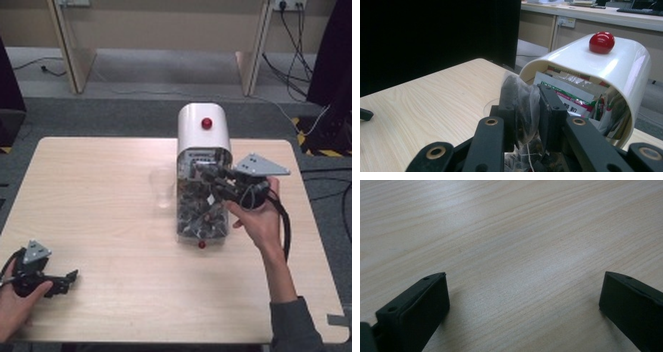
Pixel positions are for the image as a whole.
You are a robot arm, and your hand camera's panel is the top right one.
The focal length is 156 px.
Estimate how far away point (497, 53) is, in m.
1.433
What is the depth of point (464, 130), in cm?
34.8
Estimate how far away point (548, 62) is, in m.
0.168
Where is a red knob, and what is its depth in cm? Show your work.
Location: (601, 41)
Opposite edges: (599, 53), (604, 32)
Size in the image = √((604 - 599)² + (53 - 32)²) = 22 px
Real size ≈ 2.4 cm
Depth = focal length × real size / size in the image = 156 × 2.4 / 22 = 17.0 cm
